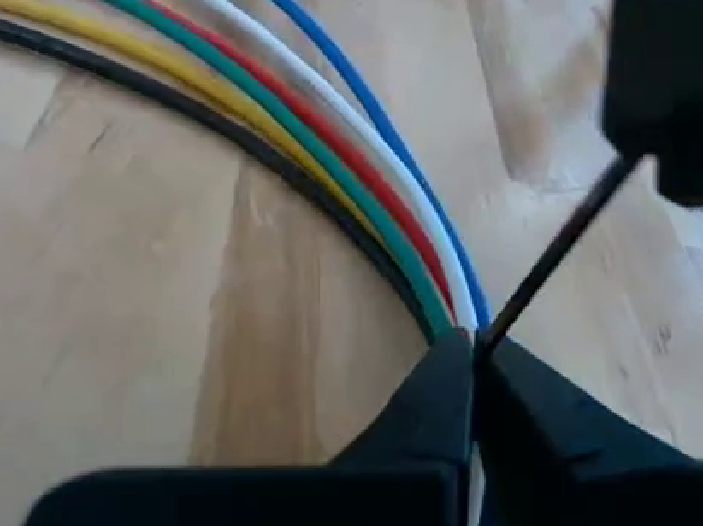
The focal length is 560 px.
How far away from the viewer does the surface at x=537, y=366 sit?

0.083m

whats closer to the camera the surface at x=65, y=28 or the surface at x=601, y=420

The surface at x=601, y=420

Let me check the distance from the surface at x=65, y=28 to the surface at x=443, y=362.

0.143m

